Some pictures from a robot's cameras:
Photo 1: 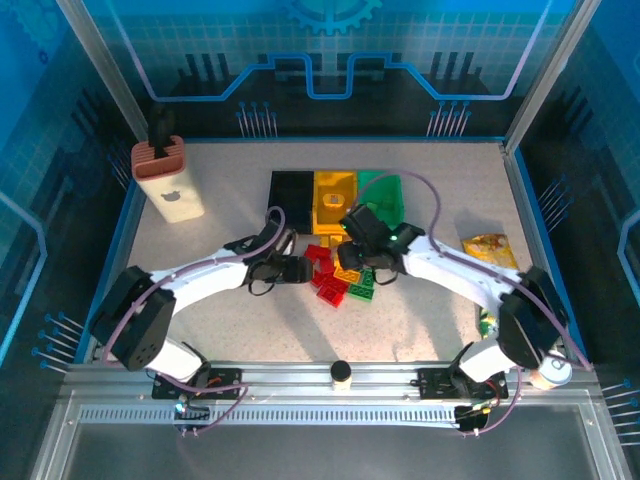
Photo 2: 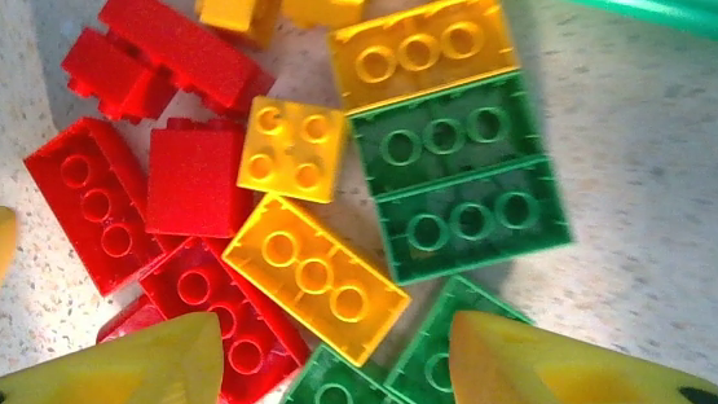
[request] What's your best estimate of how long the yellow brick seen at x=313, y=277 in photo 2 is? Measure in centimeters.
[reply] The maximum extent of the yellow brick seen at x=313, y=277 in photo 2 is roughly 6.4 cm.
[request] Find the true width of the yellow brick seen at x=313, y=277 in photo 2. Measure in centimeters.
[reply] The real width of the yellow brick seen at x=313, y=277 in photo 2 is roughly 3.2 cm.
